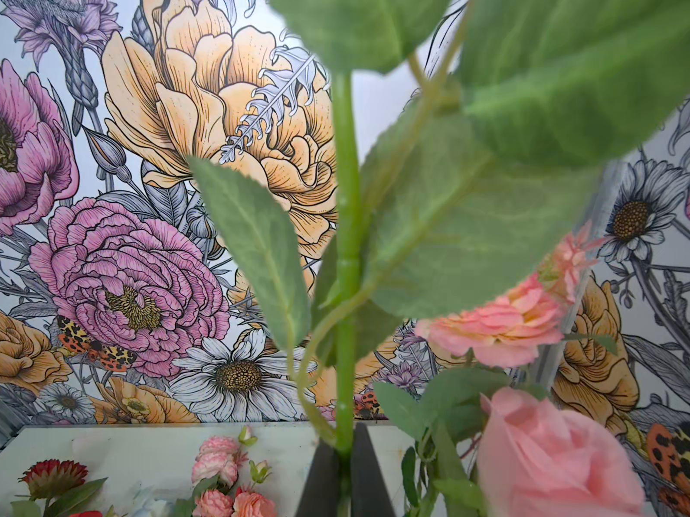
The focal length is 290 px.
From the lens, point <148, 489> is about 540 mm away.
Between point <523, 500> and point <121, 233>, the one lying at greater depth is point <121, 233>.
Point <165, 313> and point <121, 233> sit about 150 mm from each other.
The straight-line distance between point <523, 500> and point <148, 489> is 703 mm.
